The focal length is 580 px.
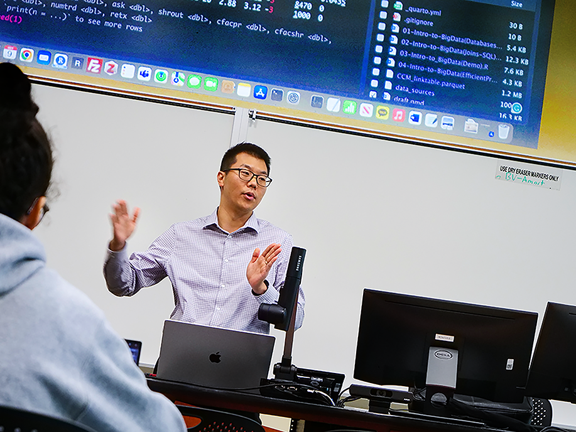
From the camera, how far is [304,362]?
3.00 m

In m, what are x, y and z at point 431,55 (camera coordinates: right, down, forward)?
(0.79, -0.89, 3.22)

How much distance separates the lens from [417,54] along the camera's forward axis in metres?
3.22

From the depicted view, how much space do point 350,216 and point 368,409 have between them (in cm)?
141

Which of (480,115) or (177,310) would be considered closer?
(177,310)

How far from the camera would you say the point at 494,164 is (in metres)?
3.19

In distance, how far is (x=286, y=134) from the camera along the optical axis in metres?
3.13

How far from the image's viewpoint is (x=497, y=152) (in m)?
3.19

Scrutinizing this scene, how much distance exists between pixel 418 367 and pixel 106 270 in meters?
1.23

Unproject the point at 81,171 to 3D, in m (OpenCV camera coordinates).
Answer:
(-1.08, -0.23, 3.04)

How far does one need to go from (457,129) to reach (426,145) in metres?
0.21

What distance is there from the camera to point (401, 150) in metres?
3.16

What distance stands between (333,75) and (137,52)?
42.2 inches

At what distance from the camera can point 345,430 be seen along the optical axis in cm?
156

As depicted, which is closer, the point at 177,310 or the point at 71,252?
the point at 177,310

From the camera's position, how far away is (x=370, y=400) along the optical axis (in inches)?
72.7

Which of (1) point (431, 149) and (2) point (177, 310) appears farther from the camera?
(1) point (431, 149)

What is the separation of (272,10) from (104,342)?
9.13 feet

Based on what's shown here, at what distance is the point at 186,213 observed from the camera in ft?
9.98

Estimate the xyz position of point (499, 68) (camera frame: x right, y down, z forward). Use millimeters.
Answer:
(1175, -820, 3249)

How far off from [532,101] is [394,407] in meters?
2.02
